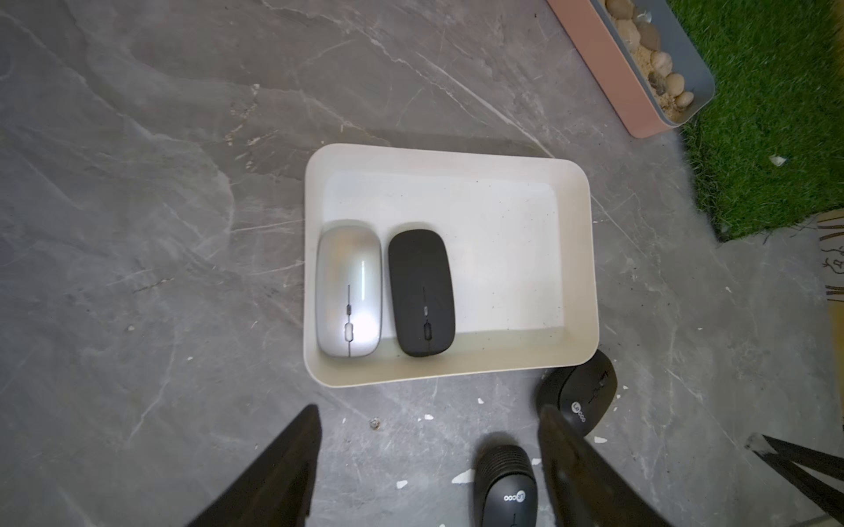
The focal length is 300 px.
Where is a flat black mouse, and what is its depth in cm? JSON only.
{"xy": [420, 293], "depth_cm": 26.8}
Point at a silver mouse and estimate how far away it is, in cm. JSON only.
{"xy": [348, 289], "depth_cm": 25.2}
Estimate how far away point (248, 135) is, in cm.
26.8
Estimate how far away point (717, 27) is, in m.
0.39
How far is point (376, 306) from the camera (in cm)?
25.9
